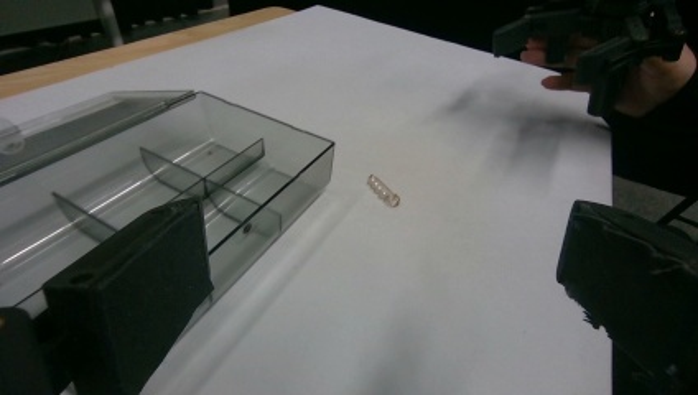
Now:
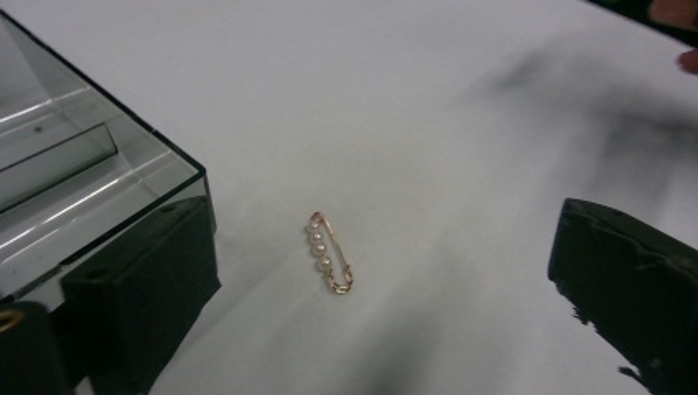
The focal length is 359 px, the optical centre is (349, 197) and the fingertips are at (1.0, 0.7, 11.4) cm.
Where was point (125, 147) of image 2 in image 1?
[271, 150]
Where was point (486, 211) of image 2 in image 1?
[459, 169]
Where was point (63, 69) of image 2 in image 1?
[233, 109]
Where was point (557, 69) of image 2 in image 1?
[483, 97]
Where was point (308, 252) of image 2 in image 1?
[373, 192]
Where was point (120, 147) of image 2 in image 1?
[267, 151]
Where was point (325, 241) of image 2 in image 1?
[380, 186]
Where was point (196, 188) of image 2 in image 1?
[328, 154]
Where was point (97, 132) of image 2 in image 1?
[258, 143]
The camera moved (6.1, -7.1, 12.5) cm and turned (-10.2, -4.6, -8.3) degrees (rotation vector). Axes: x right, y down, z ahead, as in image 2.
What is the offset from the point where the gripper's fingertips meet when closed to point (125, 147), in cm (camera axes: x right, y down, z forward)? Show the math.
Same point in image 1: (271, 150)
Lens distortion: small
With the camera's turn undone = (271, 150) rotated by (10.2, 4.6, 8.3) degrees = (311, 75)
Parallax in x = 311 - 125 = 186 px
Pixels from centre = 311 - 349 = -38 px
Depth = (focal length * move right - pixels from centre * move ahead) / parallax = (359 * 6.1 - (-38) * 12.5) / 186 = (2189.9 - (-475)) / 186 = 2664.9 / 186 = 14.3 cm
Right of the camera = (x - centre x) * depth / focal length = (125 - 349) * 14.3 / 359 = -8.9 cm
Down from the camera = (y - centre y) * depth / focal length = (147 - 197) * 14.3 / 359 = -2.0 cm
From the fingertips = (right, down, depth) - fingertips = (-8.9, -2.0, 14.3) - (1.0, 0.7, 11.4) = (-9.9, -2.7, 2.9) cm
Between the fingers? no
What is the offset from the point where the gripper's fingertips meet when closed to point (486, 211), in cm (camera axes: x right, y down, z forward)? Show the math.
Same point in image 1: (459, 169)
Lens distortion: small
With the camera's turn undone = (459, 169) rotated by (10.2, 4.6, 8.3) degrees = (503, 121)
Parallax in y = 121 - 211 = -90 px
Pixels from centre = 121 - 197 = -76 px
Depth = (focal length * move down - pixels from centre * move ahead) / parallax = (359 * (-7.1) - (-76) * 12.5) / (-90) = (-2548.9 - (-950)) / (-90) = -1598.9 / (-90) = 17.8 cm
Right of the camera = (x - centre x) * depth / focal length = (486 - 349) * 17.8 / 359 = 6.8 cm
Down from the camera = (y - centre y) * depth / focal length = (211 - 197) * 17.8 / 359 = 0.7 cm
From the fingertips = (right, down, depth) - fingertips = (6.8, 0.7, 17.8) - (1.0, 0.7, 11.4) = (5.8, 0.0, 6.4) cm
Between the fingers? no
